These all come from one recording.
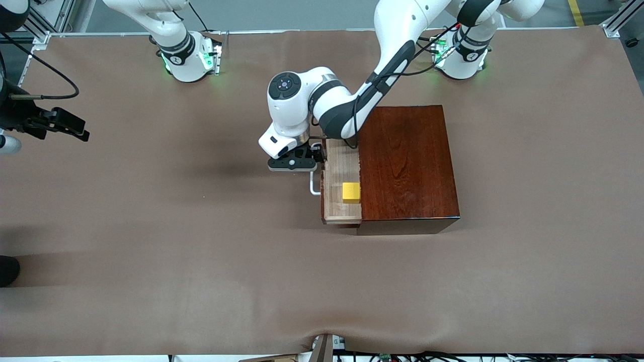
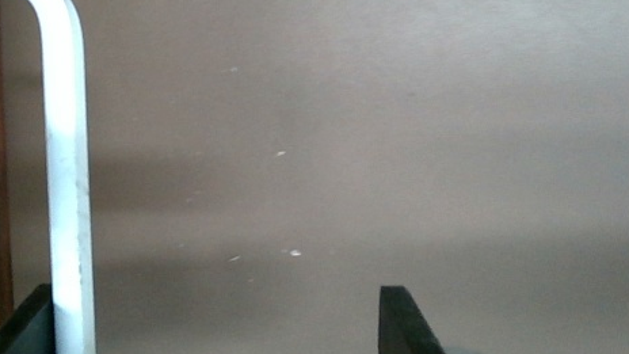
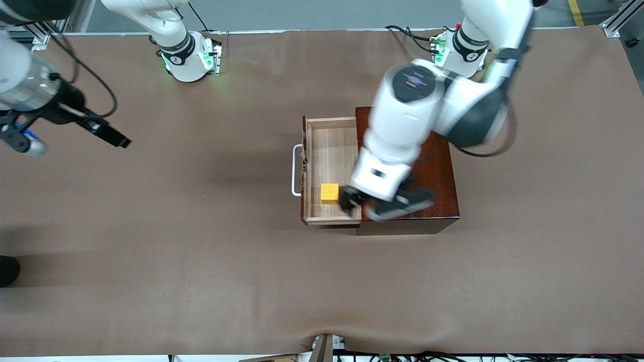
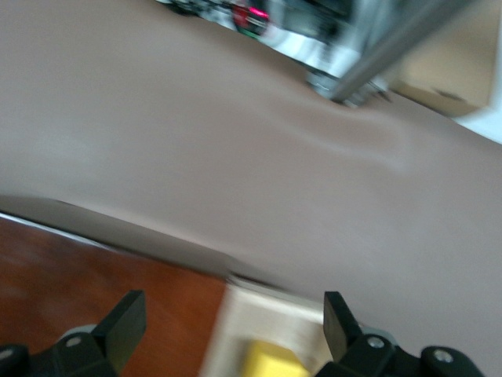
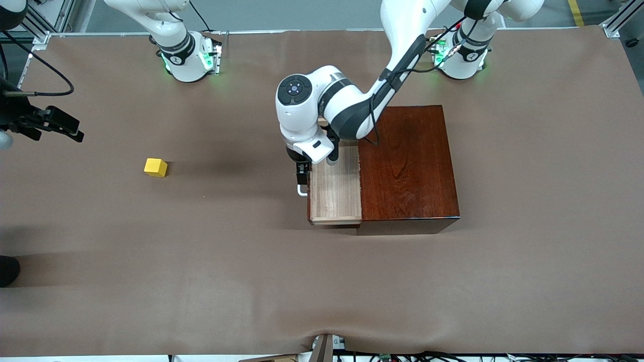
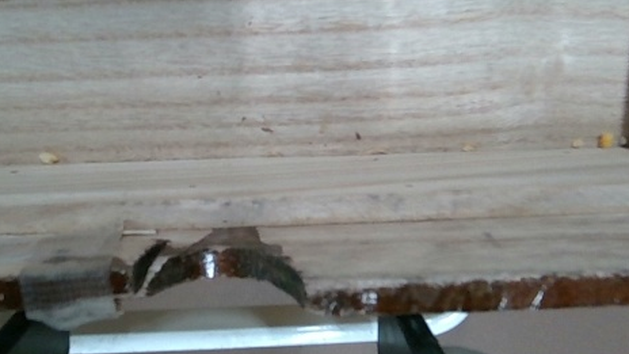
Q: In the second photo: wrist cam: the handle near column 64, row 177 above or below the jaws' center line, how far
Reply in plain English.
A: In the gripper's own frame, the handle near column 64, row 177's up/down displacement from the approach line is 4.9 centimeters up.
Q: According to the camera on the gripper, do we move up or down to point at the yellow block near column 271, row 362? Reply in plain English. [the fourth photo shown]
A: From the wrist cam's viewpoint, getting the tool on the yellow block near column 271, row 362 means going down.
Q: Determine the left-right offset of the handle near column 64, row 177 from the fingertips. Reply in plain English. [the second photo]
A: The sideways correction needed to align the end effector with the handle near column 64, row 177 is 3.8 centimeters left.
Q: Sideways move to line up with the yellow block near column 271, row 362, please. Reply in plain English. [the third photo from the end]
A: To line the gripper up with the yellow block near column 271, row 362, it needs to move 3.0 centimeters right.
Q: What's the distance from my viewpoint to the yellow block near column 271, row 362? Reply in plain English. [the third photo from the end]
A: The camera sees the yellow block near column 271, row 362 at a depth of 33.7 centimeters.
